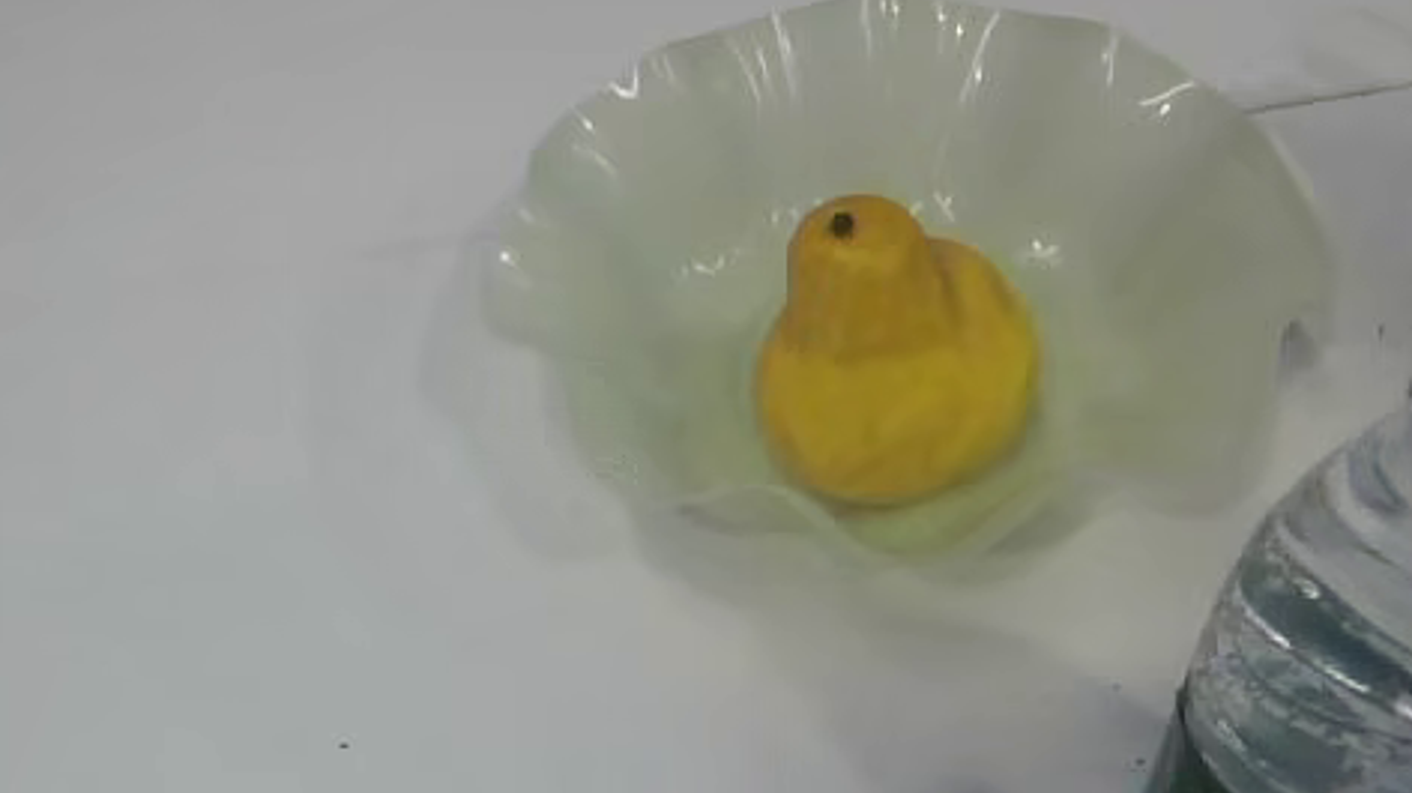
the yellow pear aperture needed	2.8 inches
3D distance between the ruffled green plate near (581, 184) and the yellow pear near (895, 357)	4.9 inches
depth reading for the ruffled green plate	17.1 inches
